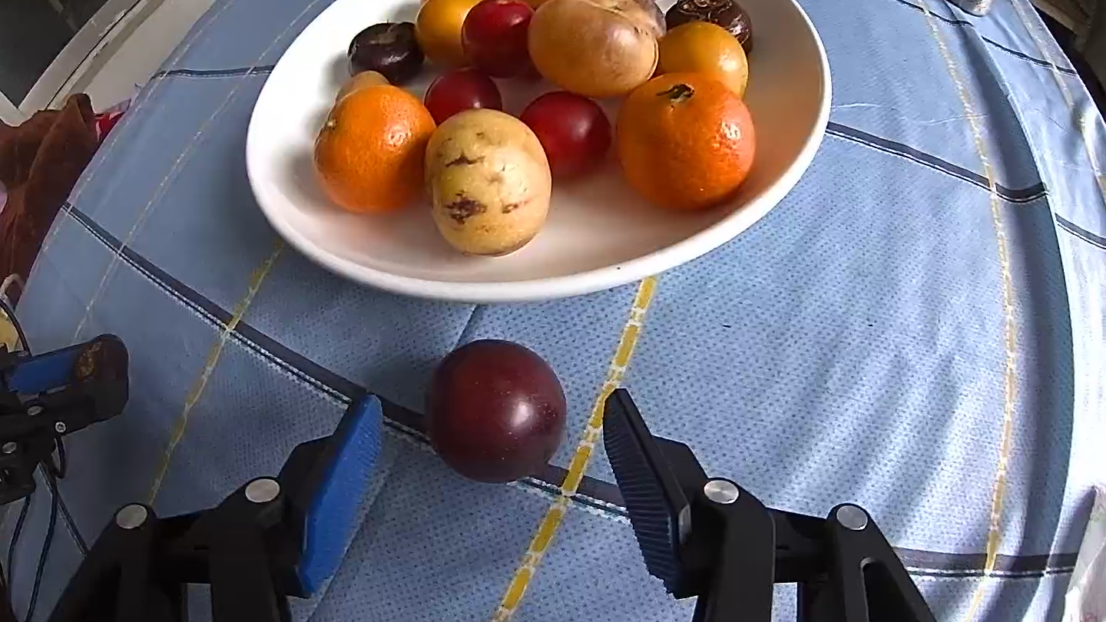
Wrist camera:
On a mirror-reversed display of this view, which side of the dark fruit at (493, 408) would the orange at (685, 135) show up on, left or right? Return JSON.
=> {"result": "left"}
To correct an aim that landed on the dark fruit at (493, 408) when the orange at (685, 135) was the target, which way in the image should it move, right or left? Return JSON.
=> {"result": "right"}
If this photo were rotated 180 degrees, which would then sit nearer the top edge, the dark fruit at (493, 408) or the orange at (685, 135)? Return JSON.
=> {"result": "the dark fruit"}
